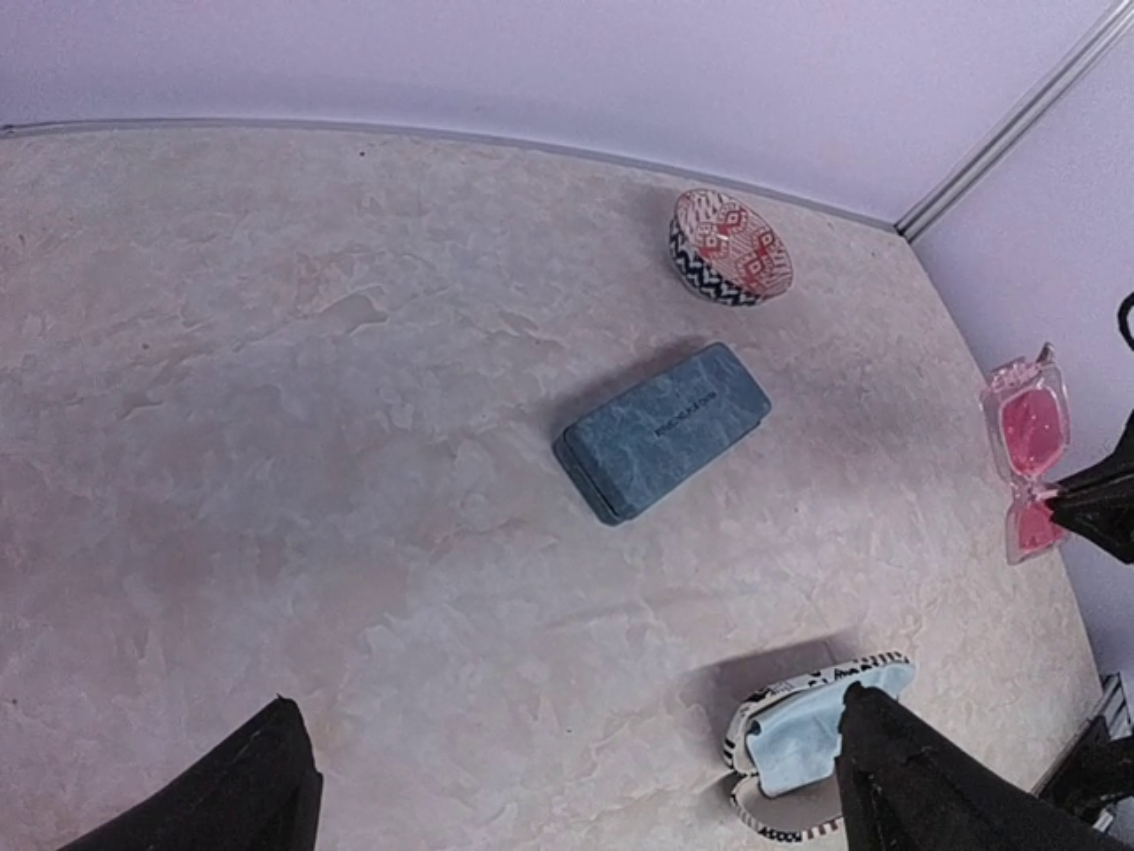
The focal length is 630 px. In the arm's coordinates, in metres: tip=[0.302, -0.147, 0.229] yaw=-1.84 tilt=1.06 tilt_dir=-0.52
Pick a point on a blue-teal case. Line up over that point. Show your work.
Blue-teal case: pixel (640, 444)
Where the gripper would land: (392, 755)
Error right in the picture ≈ 0.127 m
Error up in the picture ≈ 0.181 m
Picture right, in the arm's axes = (cos(yaw), sin(yaw)) = (cos(-1.84), sin(-1.84)) = (-0.266, -0.964)
Picture up, in the arm's axes = (-sin(yaw), cos(yaw)) = (0.964, -0.266)
Move = error right · picture right + error up · picture up = 0.127 · (-0.266, -0.964) + 0.181 · (0.964, -0.266) = (0.141, -0.171) m
Goal = tip + move = (0.302, -0.147) + (0.141, -0.171) = (0.443, -0.318) m
Length of the move = √(0.141² + (-0.171)²) = 0.222 m
Lined up already (within 0.02 m)? 0.222 ≥ 0.02, so no
